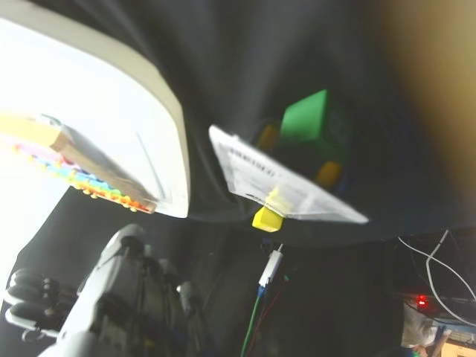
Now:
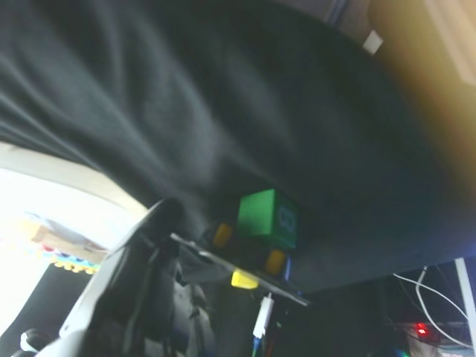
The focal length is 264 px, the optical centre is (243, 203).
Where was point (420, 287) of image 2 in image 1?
[431, 260]
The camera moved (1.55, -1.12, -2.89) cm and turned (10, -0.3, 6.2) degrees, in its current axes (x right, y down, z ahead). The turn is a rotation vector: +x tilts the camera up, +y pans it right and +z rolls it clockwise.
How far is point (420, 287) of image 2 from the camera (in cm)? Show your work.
Match in image 1: (431, 260)
Lens distortion: too large to triangulate
Estimated depth ~ 33.3 cm
